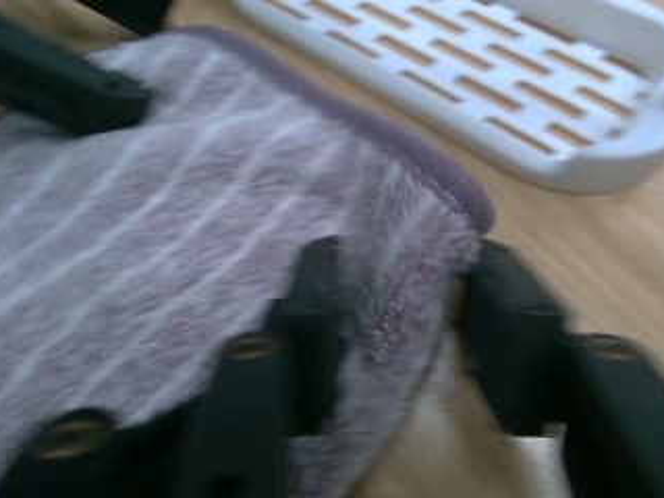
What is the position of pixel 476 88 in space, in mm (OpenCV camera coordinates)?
(44, -49, 134)

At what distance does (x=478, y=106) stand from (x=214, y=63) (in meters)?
0.079

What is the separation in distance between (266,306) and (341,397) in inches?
0.93

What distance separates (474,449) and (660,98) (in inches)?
4.02

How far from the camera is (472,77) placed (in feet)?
0.445

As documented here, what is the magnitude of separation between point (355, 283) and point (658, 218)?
8.4cm

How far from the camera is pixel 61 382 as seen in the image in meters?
0.091

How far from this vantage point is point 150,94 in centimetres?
13.3

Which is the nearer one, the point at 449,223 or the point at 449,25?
the point at 449,223

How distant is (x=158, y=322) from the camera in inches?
3.67

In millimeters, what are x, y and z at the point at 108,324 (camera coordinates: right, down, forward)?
(-45, 15, 95)

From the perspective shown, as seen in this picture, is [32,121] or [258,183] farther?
[32,121]

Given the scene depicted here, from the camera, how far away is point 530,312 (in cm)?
6.7

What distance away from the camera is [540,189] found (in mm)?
120

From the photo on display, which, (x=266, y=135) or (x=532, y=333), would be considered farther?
(x=266, y=135)

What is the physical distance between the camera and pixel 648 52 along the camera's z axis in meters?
0.130

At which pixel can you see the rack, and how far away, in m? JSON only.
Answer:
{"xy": [503, 84], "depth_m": 0.134}

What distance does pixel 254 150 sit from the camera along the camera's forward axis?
0.377 feet
